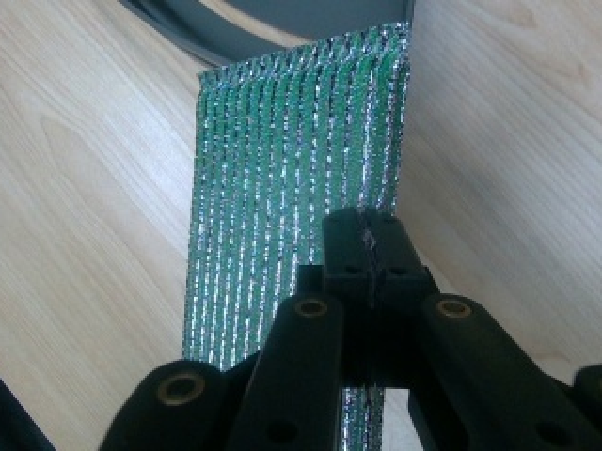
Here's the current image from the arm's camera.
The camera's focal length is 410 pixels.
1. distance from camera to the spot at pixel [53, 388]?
approx. 0.246 meters
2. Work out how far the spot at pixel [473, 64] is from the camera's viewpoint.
approx. 0.197 meters
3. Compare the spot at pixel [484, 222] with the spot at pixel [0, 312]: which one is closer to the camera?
the spot at pixel [484, 222]
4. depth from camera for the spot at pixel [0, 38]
approx. 0.243 meters
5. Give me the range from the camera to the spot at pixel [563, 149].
approx. 0.191 meters
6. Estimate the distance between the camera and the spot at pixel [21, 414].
approx. 0.263 meters
